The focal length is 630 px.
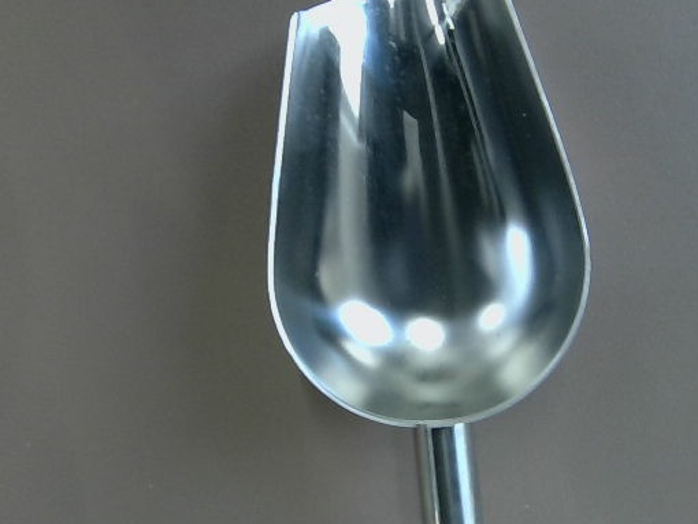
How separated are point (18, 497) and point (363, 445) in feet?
0.498

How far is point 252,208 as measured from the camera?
0.791 ft

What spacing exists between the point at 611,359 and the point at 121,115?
0.669ft

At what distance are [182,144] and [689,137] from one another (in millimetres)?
181

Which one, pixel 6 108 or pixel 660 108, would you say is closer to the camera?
pixel 660 108

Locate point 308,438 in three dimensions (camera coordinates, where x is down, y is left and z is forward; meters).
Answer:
(0.069, 0.016, 0.246)

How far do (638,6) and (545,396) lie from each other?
13.8 cm

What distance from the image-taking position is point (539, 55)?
217mm

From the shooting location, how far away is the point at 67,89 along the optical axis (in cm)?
25.1

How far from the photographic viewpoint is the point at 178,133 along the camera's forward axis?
0.244 m

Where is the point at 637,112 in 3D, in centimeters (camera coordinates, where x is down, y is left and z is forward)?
(-5.1, -9.8, 21.3)

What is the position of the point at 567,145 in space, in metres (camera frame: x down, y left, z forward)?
(-0.041, -0.076, 0.218)

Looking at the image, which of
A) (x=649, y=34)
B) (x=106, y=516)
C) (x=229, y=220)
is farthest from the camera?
(x=106, y=516)

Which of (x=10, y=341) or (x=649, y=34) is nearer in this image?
(x=649, y=34)

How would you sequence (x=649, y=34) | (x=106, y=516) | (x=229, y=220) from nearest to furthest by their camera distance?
(x=649, y=34) < (x=229, y=220) < (x=106, y=516)

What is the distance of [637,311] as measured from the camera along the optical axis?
0.718 ft

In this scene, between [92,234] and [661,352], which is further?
[92,234]

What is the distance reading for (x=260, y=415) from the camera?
0.249 metres

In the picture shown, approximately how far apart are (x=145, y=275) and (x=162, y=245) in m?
0.014

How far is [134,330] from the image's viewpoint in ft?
0.837

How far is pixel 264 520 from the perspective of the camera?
0.253m

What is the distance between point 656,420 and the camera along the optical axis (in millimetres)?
221
